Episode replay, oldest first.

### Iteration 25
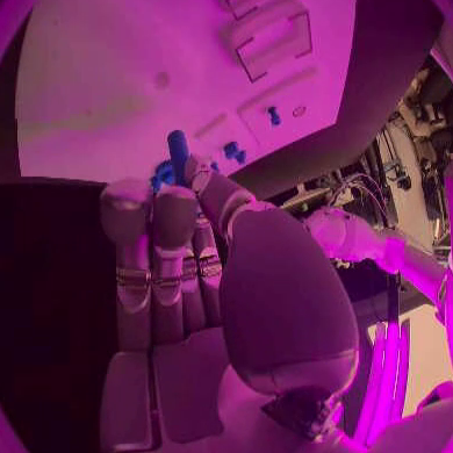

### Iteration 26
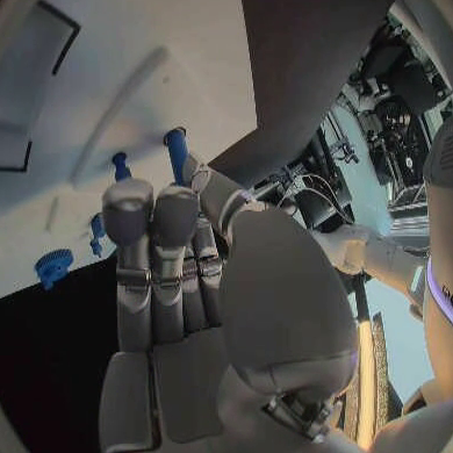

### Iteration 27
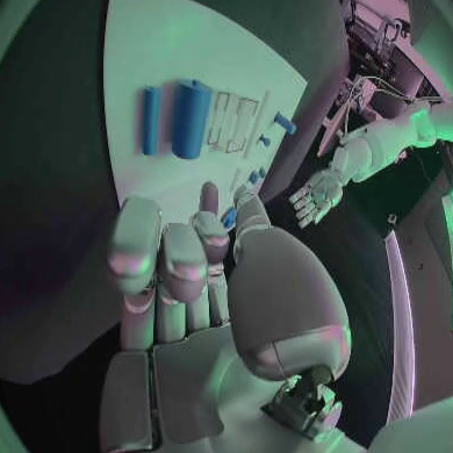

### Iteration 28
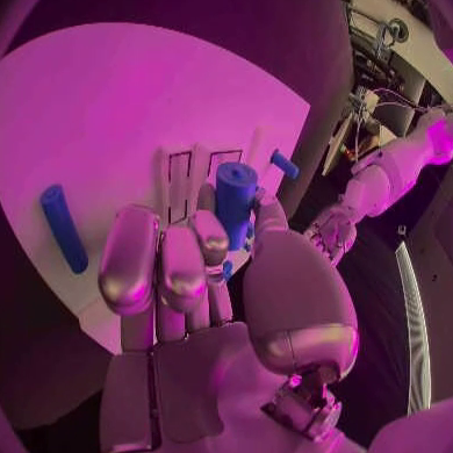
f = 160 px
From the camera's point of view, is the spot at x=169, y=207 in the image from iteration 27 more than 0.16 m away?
yes
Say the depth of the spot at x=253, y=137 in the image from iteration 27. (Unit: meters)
0.270 m
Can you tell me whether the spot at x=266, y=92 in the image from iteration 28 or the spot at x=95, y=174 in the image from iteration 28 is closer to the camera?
the spot at x=95, y=174 in the image from iteration 28
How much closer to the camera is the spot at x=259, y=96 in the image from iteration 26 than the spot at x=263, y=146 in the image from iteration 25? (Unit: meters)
0.139 m
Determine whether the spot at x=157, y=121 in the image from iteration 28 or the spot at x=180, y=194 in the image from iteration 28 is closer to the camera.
the spot at x=157, y=121 in the image from iteration 28
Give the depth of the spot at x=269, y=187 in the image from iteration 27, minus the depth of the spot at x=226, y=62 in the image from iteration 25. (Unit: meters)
0.425 m
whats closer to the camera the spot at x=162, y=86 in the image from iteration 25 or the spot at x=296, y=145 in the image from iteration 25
the spot at x=162, y=86 in the image from iteration 25
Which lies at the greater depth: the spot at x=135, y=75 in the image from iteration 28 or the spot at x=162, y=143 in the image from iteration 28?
the spot at x=162, y=143 in the image from iteration 28
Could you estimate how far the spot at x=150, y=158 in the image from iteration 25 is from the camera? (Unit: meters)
0.223 m
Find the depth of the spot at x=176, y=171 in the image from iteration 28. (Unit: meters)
0.116 m
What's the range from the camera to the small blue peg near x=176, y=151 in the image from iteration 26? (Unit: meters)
0.118 m
